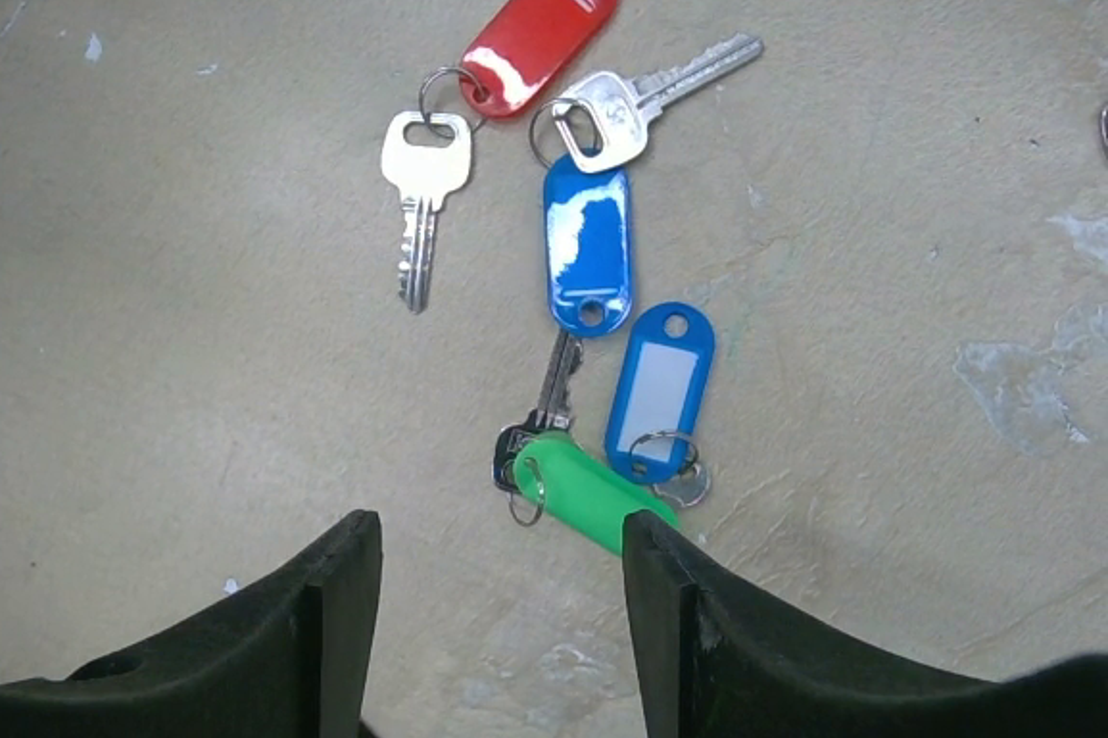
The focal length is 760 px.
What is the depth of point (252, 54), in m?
0.209
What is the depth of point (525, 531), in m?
0.216
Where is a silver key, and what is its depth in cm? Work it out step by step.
Position in the image: (619, 104)
Opposite edges: (566, 141), (760, 39)
Size in the image = √((760 - 566)² + (141 - 39)²) = 219 px
Physical size ≈ 5.3 cm
Depth = focal length · physical size / size in the image = 760 · 5.3 / 219 = 18.4 cm
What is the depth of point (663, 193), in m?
0.195
